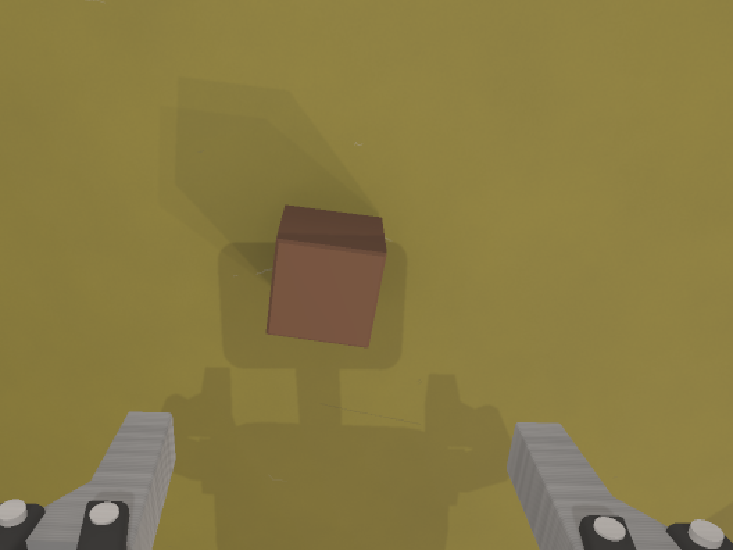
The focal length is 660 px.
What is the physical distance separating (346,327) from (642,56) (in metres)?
0.116

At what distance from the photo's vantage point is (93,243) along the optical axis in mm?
222

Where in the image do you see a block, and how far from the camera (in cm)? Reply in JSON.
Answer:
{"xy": [326, 275], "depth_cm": 19.4}

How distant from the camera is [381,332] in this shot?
24.0 centimetres

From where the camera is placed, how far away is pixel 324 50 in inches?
7.84

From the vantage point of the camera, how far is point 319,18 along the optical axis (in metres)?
0.196

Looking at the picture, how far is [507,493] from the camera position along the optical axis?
272mm

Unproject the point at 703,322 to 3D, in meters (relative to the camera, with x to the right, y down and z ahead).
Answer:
(0.113, 0.017, 0.241)

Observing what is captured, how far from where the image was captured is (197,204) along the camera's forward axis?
0.218 metres

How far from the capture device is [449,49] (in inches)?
7.90

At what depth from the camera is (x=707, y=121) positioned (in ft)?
0.698

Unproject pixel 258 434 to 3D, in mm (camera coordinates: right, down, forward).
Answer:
(-43, 64, 258)

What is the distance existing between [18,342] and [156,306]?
59 mm

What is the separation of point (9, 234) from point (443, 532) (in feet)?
0.688
